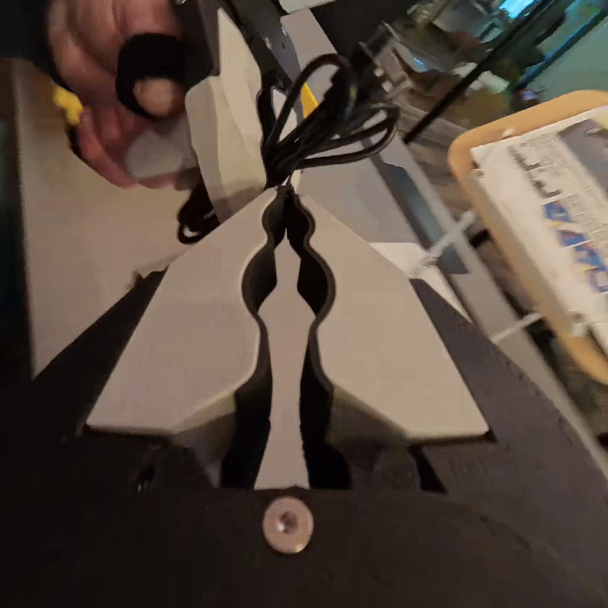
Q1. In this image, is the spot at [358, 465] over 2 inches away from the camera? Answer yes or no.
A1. Yes.

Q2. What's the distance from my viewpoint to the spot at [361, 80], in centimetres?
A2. Roughly 12.1 centimetres.

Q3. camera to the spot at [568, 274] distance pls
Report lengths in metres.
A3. Roughly 0.458 metres.

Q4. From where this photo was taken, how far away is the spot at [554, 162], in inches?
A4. Roughly 19.6 inches.

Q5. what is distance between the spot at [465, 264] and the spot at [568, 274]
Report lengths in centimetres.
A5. Roughly 32.5 centimetres.

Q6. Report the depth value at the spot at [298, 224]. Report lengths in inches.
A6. Roughly 4.7 inches.

